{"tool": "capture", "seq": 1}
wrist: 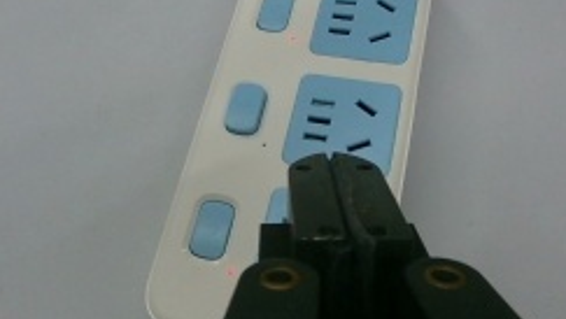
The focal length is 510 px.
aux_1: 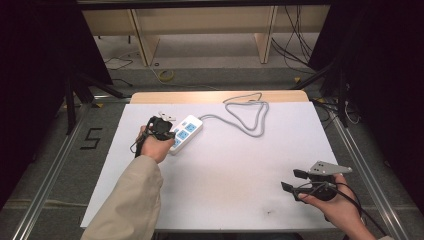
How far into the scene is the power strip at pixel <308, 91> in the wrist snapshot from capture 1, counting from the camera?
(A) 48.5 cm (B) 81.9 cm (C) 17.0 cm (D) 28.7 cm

C

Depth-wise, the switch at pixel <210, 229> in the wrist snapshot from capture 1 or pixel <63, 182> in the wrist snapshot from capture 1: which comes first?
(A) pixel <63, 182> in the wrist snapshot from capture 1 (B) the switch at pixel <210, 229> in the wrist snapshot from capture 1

B

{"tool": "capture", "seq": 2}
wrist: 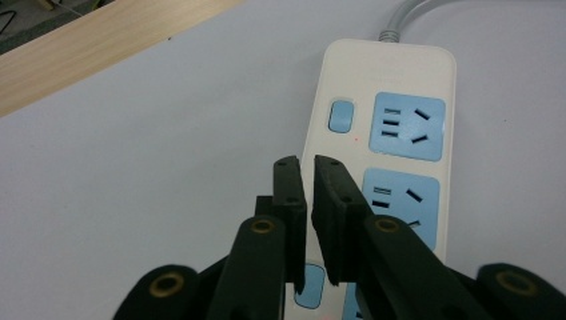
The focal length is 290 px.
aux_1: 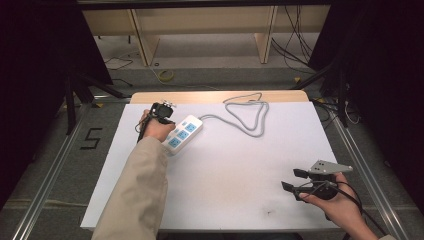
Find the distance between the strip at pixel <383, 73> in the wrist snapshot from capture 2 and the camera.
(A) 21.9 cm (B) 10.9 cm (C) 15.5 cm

C

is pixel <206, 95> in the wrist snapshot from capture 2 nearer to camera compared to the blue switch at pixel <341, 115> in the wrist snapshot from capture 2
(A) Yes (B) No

B

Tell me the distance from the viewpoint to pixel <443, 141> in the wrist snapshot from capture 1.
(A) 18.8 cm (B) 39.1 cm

A

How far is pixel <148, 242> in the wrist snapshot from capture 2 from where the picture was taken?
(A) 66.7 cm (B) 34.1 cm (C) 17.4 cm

C

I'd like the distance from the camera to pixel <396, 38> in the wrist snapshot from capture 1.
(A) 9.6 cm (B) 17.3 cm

B

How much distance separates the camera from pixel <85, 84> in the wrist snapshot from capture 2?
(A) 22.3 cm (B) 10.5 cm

A

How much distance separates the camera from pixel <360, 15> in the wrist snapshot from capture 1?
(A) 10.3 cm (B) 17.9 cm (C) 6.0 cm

B

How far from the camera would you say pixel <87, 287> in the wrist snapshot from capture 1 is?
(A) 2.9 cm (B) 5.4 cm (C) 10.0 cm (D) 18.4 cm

D

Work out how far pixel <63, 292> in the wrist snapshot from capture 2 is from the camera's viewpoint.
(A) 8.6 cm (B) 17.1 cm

B

